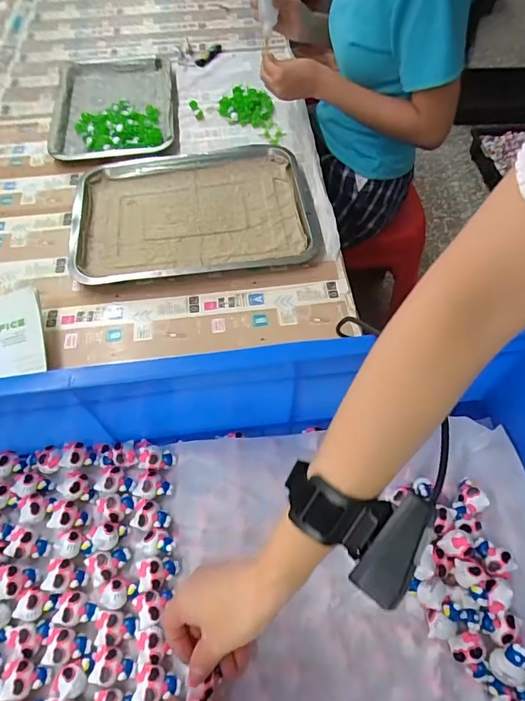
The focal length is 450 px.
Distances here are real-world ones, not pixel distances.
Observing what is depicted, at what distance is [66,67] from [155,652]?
1.06 metres

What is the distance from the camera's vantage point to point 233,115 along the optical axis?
34.24 inches

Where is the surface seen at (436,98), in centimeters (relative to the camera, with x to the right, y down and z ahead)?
(27.5, -39.7, 71.4)

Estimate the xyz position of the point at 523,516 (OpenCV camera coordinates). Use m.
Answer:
(0.236, 0.150, 0.410)

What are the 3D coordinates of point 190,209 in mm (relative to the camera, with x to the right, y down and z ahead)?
(-118, -230, 737)

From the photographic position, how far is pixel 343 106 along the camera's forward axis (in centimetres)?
82.8

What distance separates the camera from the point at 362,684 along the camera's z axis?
0.36 m

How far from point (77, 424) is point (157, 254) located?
0.33 metres

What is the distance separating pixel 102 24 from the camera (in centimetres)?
110.7

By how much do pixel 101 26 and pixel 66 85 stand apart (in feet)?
1.08

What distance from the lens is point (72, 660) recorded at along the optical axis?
0.36 metres

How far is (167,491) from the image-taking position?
1.409 ft

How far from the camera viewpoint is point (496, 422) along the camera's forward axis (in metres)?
0.45

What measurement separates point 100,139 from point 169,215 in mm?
230

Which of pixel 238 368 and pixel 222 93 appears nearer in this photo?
pixel 238 368

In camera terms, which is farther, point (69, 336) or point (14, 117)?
point (14, 117)

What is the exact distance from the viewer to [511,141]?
1.98 m

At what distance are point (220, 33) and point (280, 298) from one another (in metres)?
0.81

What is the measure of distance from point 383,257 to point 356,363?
79.2cm

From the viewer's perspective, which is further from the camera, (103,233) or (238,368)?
(103,233)

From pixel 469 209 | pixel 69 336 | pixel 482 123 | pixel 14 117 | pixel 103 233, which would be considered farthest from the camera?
pixel 482 123

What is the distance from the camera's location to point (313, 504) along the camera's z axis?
285 millimetres

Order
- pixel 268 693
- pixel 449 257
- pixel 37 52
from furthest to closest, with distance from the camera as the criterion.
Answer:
pixel 37 52 → pixel 268 693 → pixel 449 257
